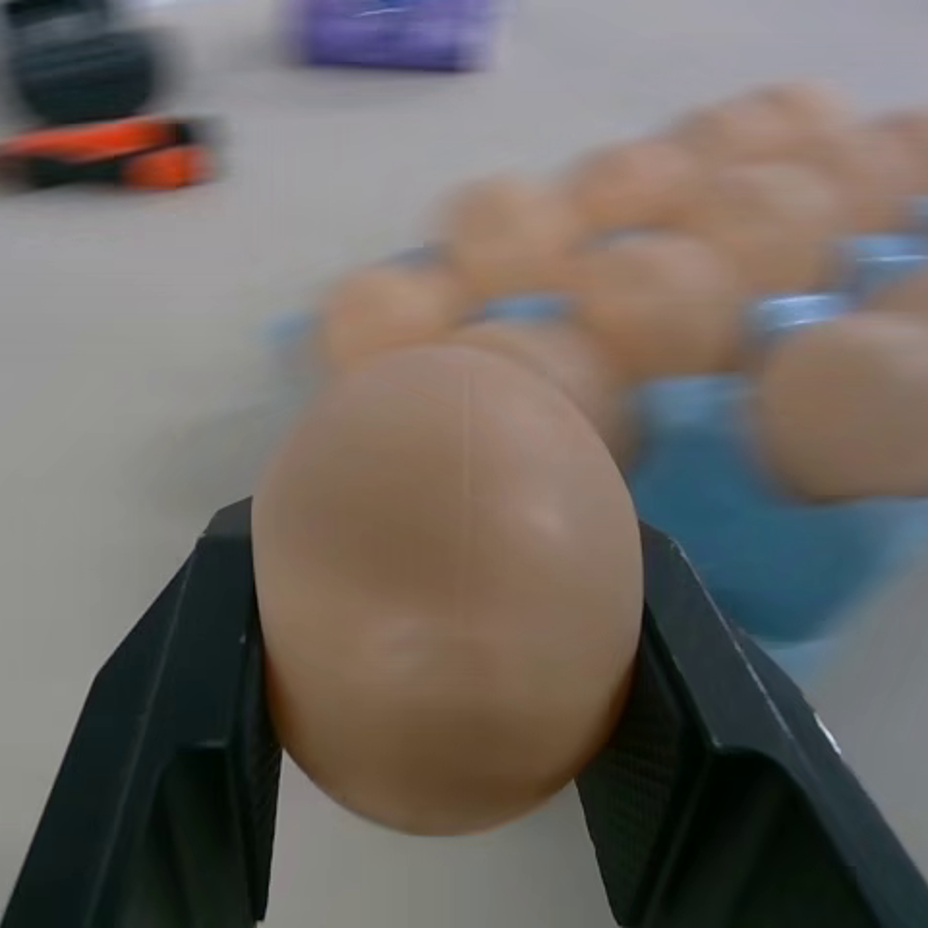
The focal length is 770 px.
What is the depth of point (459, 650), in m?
0.06
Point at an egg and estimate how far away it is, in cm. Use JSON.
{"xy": [449, 540], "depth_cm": 6.1}
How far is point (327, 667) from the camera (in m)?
0.06
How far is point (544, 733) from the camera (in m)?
0.06
